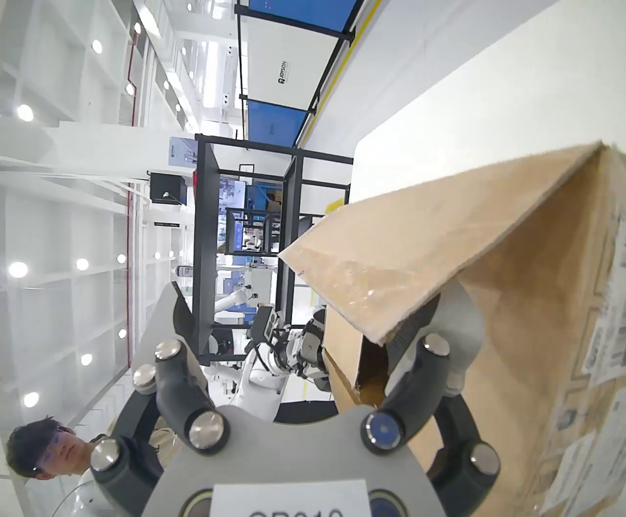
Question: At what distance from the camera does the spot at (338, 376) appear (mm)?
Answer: approximately 327 mm

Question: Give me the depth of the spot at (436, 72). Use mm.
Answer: approximately 1236 mm

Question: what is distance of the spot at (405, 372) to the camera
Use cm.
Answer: approximately 6.9 cm

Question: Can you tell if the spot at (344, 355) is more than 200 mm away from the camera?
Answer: yes

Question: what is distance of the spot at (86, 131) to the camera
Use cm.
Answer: approximately 282.9 cm

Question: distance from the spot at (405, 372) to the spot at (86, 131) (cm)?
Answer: approximately 429.6 cm

